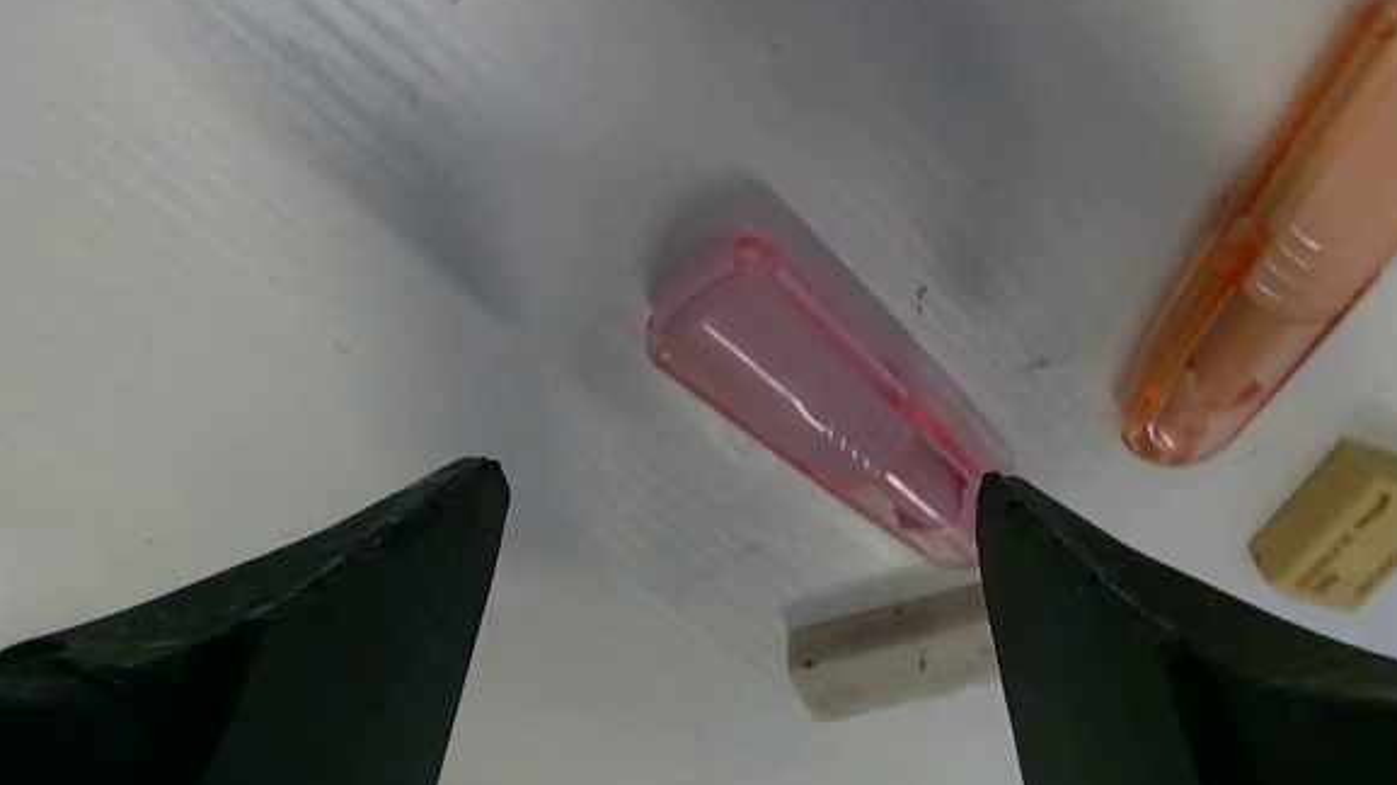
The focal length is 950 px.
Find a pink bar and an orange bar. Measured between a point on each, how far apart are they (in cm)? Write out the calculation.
Pink bar: pixel (821, 398), depth ~ 15.8 cm
Orange bar: pixel (1318, 216), depth ~ 14.0 cm
Difference across the image ~ 7.8 cm
Depth difference = 15.8 - 14.0 = 1.8 cm
Total distance = sqrt(difference across the image**2 + depth difference**2) = sqrt(7.8**2 + 1.8**2) = 8.0 cm
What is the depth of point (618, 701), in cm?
22.4
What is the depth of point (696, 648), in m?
0.213
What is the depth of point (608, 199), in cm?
14.9
